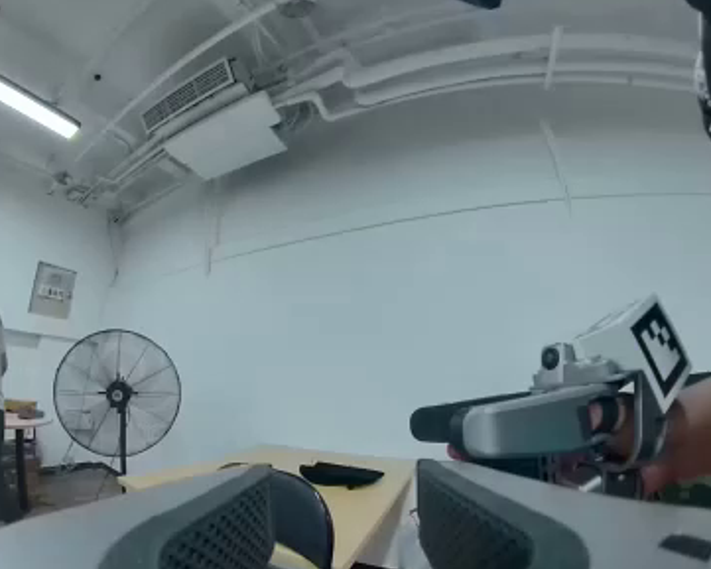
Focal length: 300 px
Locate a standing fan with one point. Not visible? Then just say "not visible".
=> x=115, y=394
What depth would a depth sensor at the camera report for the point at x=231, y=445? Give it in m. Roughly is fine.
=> 1.9 m.
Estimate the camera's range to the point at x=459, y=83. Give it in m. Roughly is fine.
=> 1.6 m.
